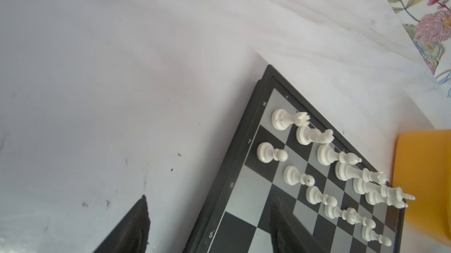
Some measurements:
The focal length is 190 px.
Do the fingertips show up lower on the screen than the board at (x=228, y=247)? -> No.
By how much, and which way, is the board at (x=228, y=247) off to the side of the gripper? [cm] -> Should be 1.5 cm right.
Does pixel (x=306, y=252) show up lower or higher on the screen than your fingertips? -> Pixel (x=306, y=252) is lower in the camera image.
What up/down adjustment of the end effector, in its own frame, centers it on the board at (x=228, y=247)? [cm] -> Jog 6.7 cm down.
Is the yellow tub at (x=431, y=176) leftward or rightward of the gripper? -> My answer: right.
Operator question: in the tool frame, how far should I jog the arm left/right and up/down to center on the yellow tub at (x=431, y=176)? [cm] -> Shift 31.9 cm right and 12.2 cm down.
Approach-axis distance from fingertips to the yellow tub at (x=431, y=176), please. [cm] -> Around 13.1 cm forward.
